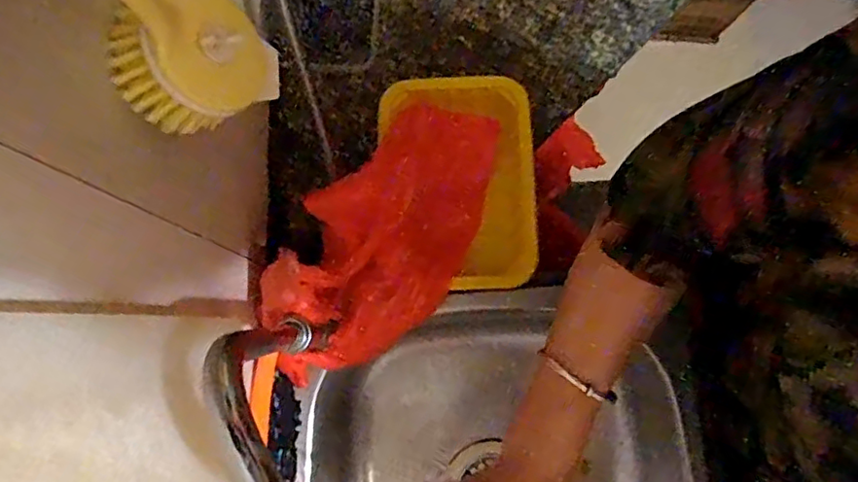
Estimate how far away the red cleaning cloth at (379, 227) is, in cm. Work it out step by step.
Endpoints: (264, 327), (497, 120)
Physical span ≈ 26.7 cm
Apparent span = √((497 − 264)² + (327 − 120)²) = 312 px
Focal length ≈ 590 px
Distance = focal length × physical span ÷ apparent span = 590 × 26.7 ÷ 312 = 50.5 cm
